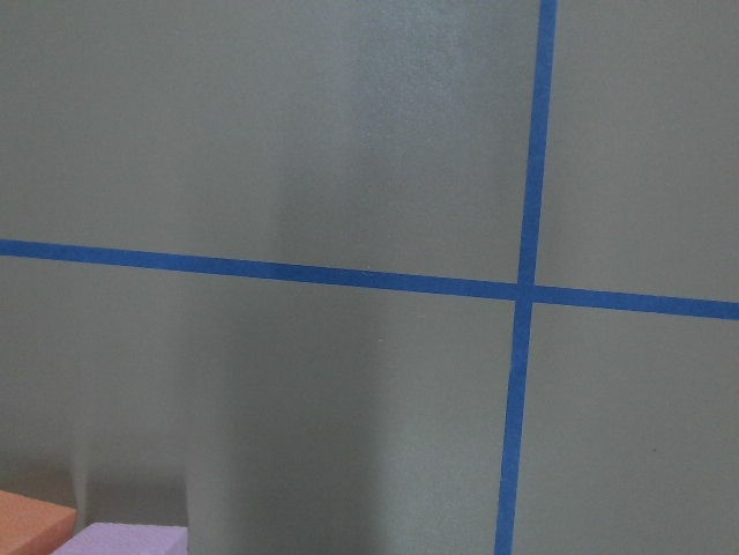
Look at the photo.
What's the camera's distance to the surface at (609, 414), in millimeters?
312 mm
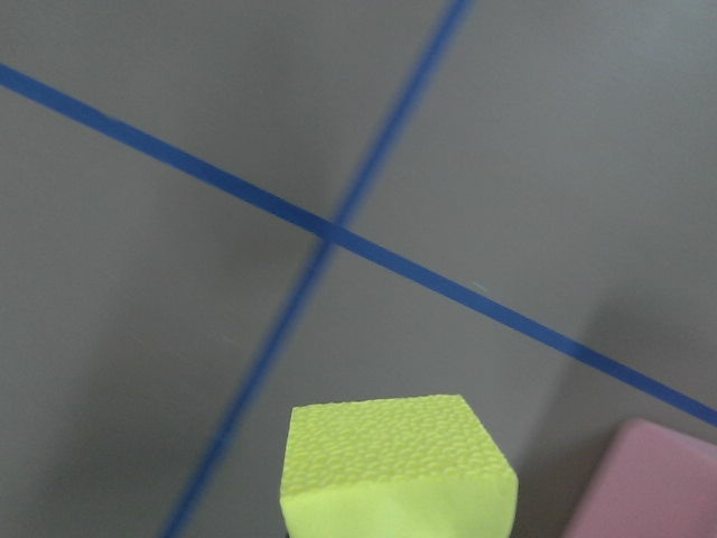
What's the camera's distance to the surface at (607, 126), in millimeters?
305 mm
